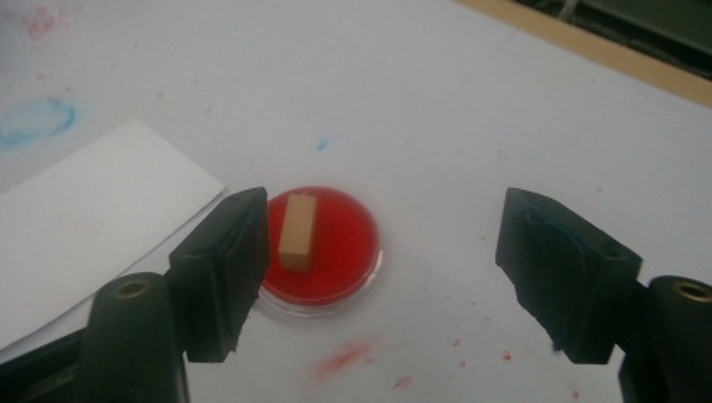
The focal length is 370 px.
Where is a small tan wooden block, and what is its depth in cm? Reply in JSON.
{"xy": [298, 230], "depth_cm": 18.5}
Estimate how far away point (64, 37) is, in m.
0.32
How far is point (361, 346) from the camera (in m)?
0.19
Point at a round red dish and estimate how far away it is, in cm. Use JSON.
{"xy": [324, 247], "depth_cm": 20.6}
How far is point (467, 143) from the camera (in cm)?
28.3
